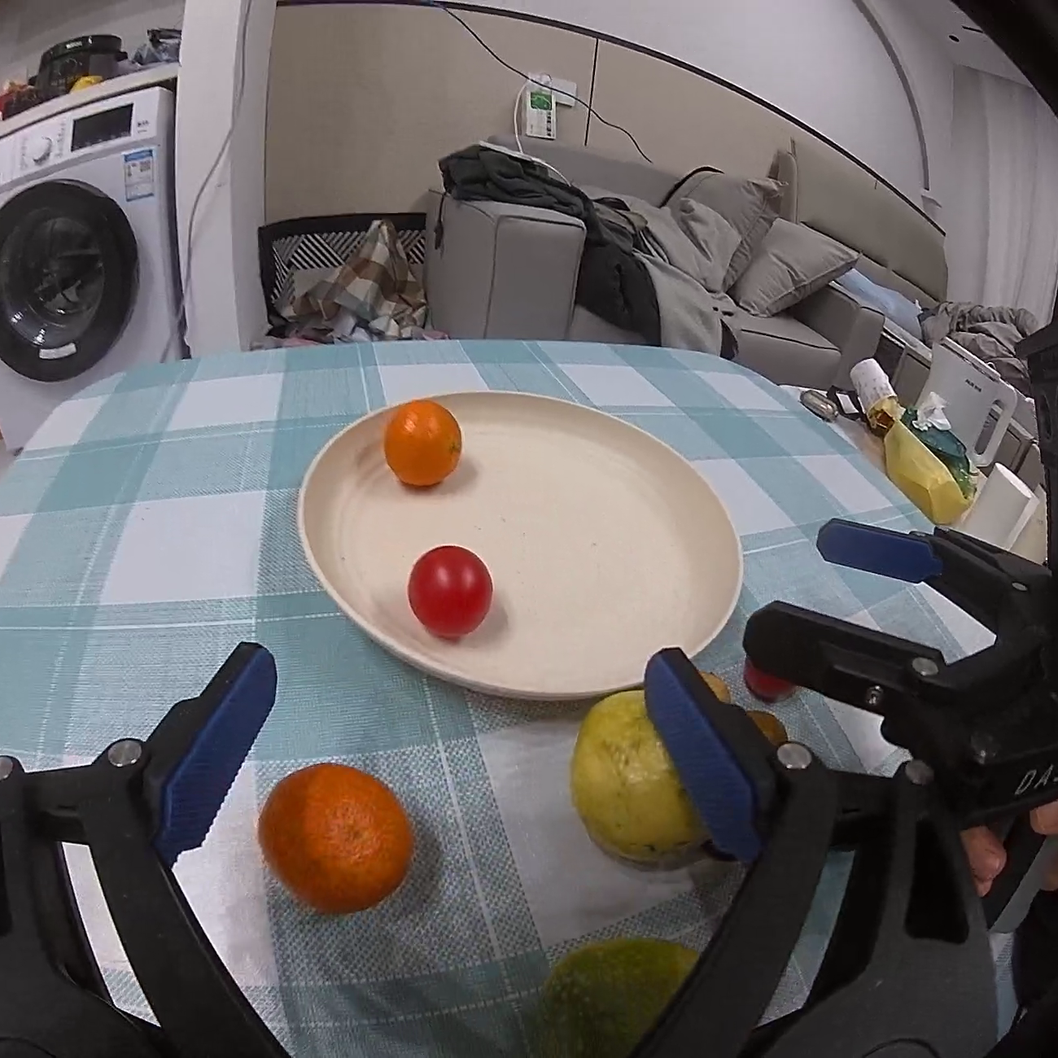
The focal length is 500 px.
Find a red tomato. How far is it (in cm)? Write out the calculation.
Location: (449, 589)
Edge pixels: (428, 550), (471, 632)
Span in the image = √((471 − 428)² + (632 − 550)²) = 93 px
Real span ≈ 3.2 cm
Distance = focal length × real span / span in the image = 500 × 3.2 / 93 = 17.2 cm
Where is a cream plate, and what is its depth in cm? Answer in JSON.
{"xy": [595, 643], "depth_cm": 18.5}
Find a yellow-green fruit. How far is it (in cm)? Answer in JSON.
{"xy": [624, 784], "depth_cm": 10.6}
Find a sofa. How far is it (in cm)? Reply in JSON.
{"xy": [788, 345], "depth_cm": 108.7}
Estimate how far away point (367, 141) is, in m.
1.207
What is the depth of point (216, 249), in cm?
89.5
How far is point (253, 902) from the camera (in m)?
0.101
